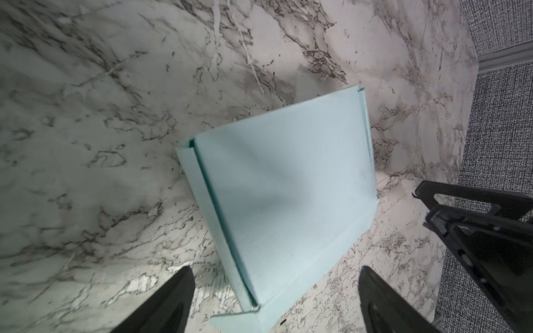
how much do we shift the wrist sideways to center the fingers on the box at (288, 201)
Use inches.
Right 0.4 inches

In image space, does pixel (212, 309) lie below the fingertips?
Yes

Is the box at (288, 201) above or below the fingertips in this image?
Above

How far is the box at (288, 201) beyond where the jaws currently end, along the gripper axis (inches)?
Approx. 1.5 inches

